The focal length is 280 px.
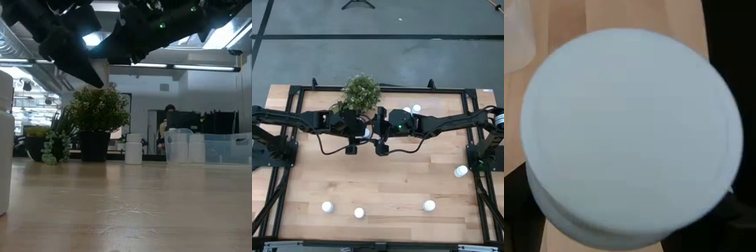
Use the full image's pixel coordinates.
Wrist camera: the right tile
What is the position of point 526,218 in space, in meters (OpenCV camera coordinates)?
(-0.022, 0.020, 0.057)

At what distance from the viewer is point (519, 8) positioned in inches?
9.91

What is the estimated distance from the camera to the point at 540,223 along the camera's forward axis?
0.068 m

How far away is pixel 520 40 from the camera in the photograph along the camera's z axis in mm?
272

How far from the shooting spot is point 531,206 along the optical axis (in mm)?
62

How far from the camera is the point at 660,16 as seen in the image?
319 mm

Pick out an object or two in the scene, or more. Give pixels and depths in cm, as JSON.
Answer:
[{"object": "held bottle", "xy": [631, 134], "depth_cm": 5.6}]

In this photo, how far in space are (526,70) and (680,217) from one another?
292mm

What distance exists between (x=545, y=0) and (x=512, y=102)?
14.9 centimetres

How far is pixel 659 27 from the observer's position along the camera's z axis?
313 mm

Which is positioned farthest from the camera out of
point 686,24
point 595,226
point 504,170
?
point 686,24

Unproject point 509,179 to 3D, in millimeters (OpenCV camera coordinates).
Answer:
(-33, 15, 72)

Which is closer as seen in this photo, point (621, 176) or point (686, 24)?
point (621, 176)

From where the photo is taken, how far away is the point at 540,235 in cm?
6.8

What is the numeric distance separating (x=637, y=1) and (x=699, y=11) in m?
0.070

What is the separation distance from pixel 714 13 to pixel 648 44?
0.82 inches

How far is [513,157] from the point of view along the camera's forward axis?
0.263 metres

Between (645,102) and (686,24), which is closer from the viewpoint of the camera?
(645,102)
